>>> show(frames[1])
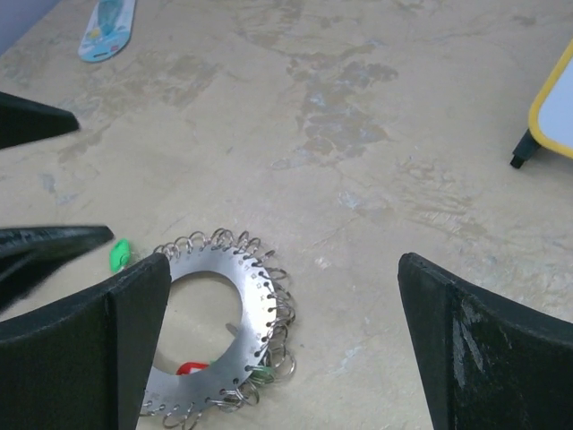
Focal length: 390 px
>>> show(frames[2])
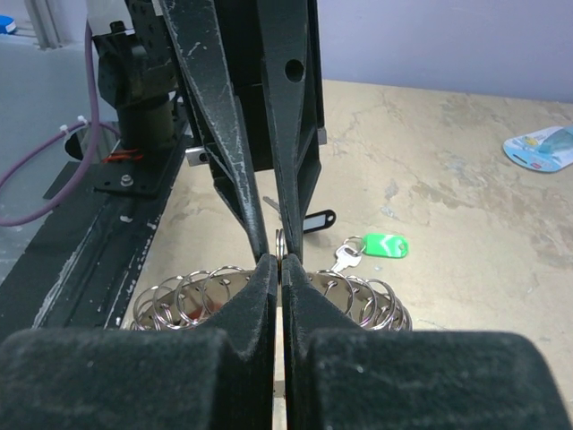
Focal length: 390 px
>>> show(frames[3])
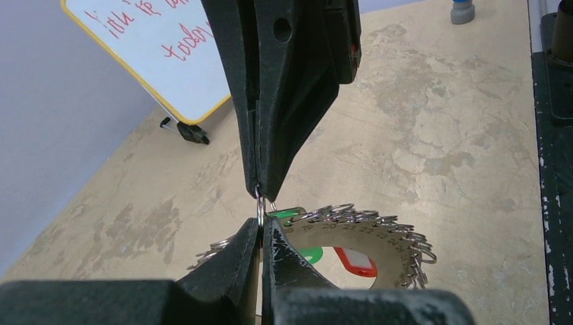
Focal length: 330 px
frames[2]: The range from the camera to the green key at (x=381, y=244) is 40 cm.
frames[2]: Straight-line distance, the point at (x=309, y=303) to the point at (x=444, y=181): 45 cm.
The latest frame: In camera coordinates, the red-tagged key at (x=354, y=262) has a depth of 20 cm.
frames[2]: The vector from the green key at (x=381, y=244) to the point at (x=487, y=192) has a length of 19 cm.
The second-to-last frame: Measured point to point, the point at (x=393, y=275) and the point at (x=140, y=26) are 31 cm apart.
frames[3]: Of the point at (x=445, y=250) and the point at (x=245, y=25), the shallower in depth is the point at (x=245, y=25).
